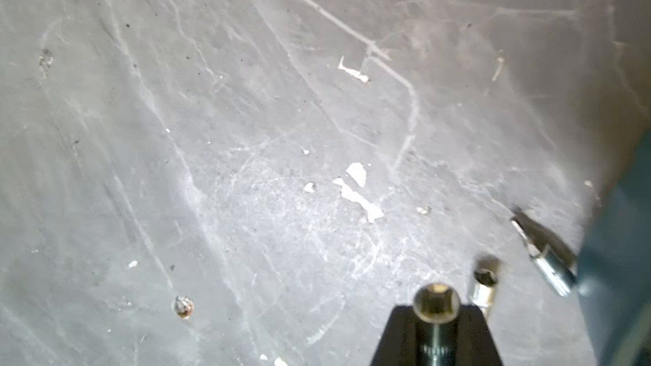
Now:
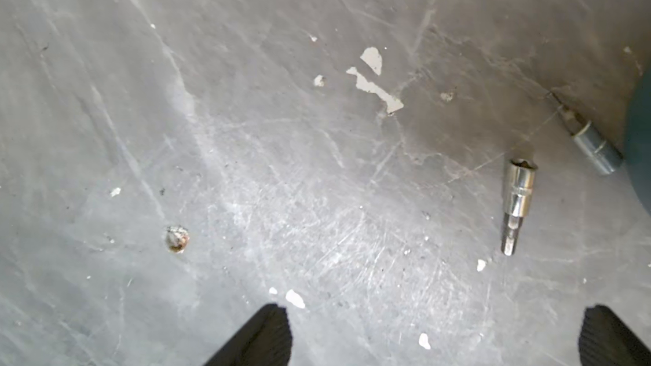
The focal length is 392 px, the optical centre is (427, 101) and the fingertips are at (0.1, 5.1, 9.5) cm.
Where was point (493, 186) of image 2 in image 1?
[460, 289]
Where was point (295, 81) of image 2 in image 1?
[288, 186]
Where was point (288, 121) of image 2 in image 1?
[281, 219]
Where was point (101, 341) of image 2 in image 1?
out of view
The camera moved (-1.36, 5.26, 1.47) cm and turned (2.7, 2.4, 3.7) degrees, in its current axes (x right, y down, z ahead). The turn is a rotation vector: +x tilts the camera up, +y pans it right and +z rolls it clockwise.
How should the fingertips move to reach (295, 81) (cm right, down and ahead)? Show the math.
Same point in image 1: (288, 186)
Lens distortion: small
With the camera's turn undone = (288, 186) rotated by (-2.7, -2.4, -3.7) degrees = (274, 217)
Disparity in y = 217 - 81 = 136 px
Pixels from centre = 217 - 101 = 116 px
Depth = (focal length * move down - pixels from centre * move ahead) / disparity = (392 * 5.26 - 116 * 1.47) / 136 = (2061.92 - 170.52) / 136 = 1891.4 / 136 = 13.9 cm
Right of the camera = (x - centre x) * depth / focal length = (295 - 427) * 13.9 / 392 = -4.7 cm
Down from the camera = (y - centre y) * depth / focal length = (81 - 101) * 13.9 / 392 = -0.7 cm
Offset = (right, down, depth) - fingertips = (-4.7, -0.7, 13.9) - (0.1, 5.1, 9.5) = (-4.8, -5.8, 4.4) cm
Between the fingers? no
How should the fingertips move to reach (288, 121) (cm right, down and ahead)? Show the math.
Same point in image 1: (281, 219)
Lens distortion: small
With the camera's turn undone = (281, 219) rotated by (-2.7, -2.4, -3.7) degrees = (268, 252)
Disparity in y = 252 - 121 = 131 px
Pixels from centre = 252 - 101 = 151 px
Depth = (focal length * move down - pixels from centre * move ahead) / disparity = (392 * 5.26 - 151 * 1.47) / 131 = (2061.92 - 221.97) / 131 = 1839.95 / 131 = 14.0 cm
Right of the camera = (x - centre x) * depth / focal length = (288 - 427) * 14.0 / 392 = -5.0 cm
Down from the camera = (y - centre y) * depth / focal length = (121 - 101) * 14.0 / 392 = 0.7 cm
Offset = (right, down, depth) - fingertips = (-5.0, 0.7, 14.0) - (0.1, 5.1, 9.5) = (-5.1, -4.4, 4.5) cm
Between the fingers? no
